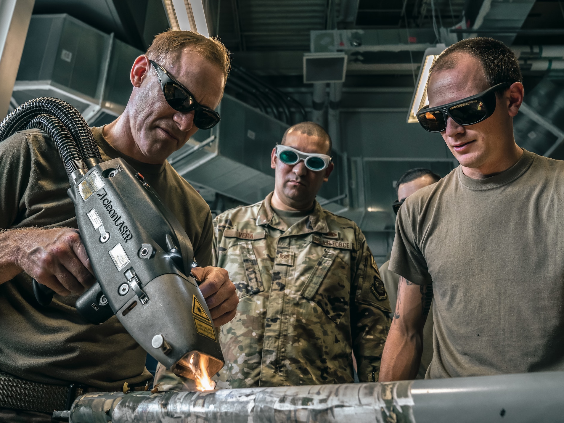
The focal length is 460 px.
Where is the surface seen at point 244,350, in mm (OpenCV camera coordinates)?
(-169, 628, 2051)

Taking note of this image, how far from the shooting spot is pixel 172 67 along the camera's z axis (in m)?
1.37

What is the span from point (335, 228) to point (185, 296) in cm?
170

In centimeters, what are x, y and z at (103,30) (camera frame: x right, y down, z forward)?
(-170, -172, 431)

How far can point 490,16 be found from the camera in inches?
187

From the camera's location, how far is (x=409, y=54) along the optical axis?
532 centimetres

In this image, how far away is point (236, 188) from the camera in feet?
19.4

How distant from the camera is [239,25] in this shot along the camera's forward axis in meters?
6.44

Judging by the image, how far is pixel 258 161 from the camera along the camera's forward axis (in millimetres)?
5482

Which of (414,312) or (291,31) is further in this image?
(291,31)

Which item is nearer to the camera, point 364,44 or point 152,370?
point 152,370

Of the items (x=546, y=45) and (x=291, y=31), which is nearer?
(x=546, y=45)

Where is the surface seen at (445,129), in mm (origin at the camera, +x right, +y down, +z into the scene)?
(501, -252, 1399)

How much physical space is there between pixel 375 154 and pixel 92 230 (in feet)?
21.3

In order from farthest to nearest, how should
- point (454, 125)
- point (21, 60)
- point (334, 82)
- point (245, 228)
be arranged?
point (334, 82) > point (21, 60) > point (245, 228) > point (454, 125)

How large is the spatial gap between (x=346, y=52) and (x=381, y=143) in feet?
7.59

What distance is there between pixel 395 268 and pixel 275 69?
232 inches

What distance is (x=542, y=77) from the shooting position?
6537 mm

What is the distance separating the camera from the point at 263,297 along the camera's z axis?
7.13ft

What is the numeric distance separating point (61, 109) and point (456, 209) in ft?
3.87

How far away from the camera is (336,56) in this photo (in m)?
5.00

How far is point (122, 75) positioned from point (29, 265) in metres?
3.63

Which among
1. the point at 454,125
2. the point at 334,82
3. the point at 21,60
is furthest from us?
the point at 334,82
